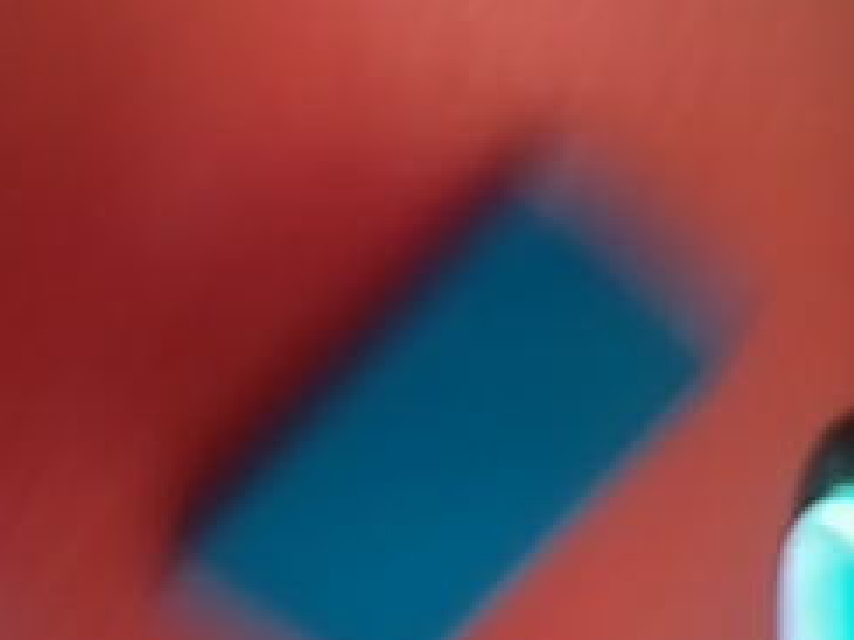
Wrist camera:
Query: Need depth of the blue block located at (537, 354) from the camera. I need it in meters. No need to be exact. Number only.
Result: 0.13
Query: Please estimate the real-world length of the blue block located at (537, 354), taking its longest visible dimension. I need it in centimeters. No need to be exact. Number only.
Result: 6
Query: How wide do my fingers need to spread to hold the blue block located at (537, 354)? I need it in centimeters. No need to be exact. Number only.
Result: 3
